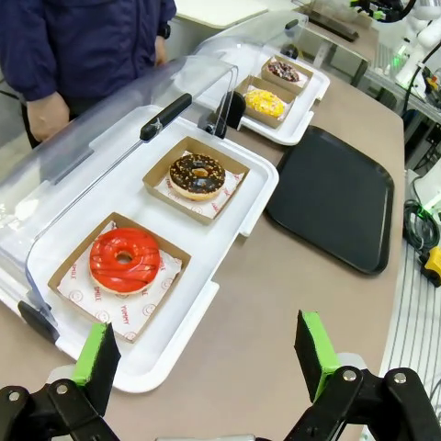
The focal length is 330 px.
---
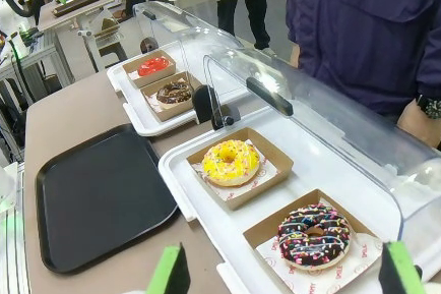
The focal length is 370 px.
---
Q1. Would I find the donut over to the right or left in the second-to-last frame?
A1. Left.

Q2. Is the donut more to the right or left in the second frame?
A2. Right.

